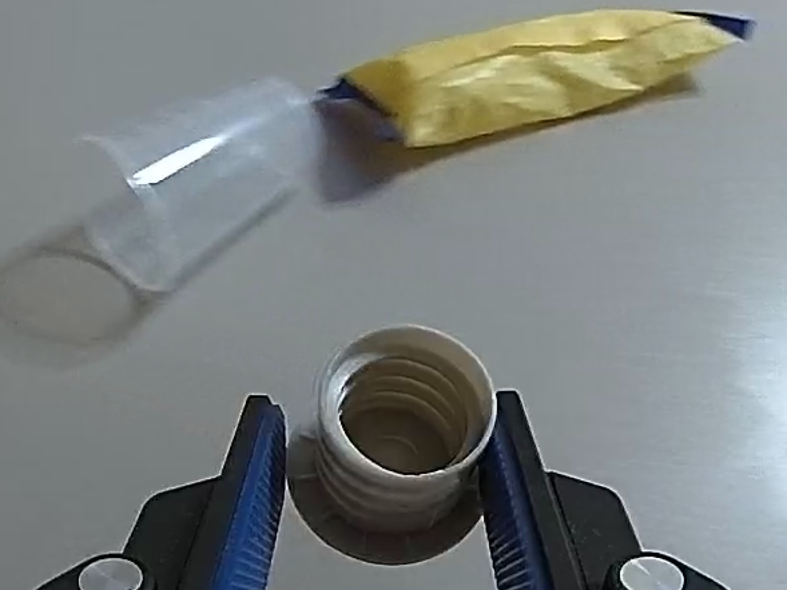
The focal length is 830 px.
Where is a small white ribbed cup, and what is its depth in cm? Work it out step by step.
Location: (408, 399)
Endpoints: (406, 326), (406, 531)
Apparent size = 531 − 326 = 205 px
Actual size ≈ 2.9 cm
Depth = focal length × actual size / apparent size = 830 × 2.9 / 205 = 11.7 cm
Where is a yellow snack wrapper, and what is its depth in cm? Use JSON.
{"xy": [549, 67], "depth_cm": 25.7}
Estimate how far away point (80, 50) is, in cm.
28.0
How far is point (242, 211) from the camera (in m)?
0.229
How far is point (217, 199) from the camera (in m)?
0.216
